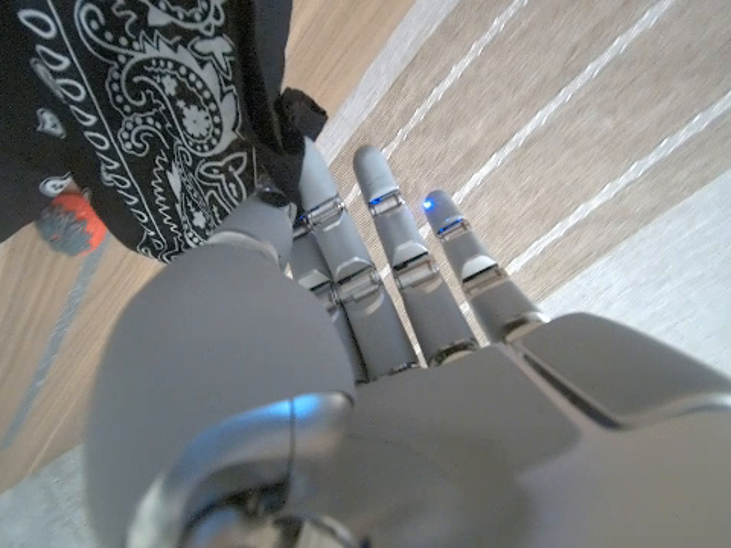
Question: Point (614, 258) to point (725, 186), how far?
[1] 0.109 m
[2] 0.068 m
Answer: 1

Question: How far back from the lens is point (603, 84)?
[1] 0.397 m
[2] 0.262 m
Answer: 1

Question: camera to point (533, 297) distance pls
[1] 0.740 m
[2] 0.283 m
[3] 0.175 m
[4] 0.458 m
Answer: 4

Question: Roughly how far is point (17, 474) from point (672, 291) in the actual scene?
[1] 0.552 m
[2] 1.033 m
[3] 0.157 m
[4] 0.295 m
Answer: 2

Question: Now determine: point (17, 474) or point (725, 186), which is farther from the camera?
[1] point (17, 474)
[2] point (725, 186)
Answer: 1

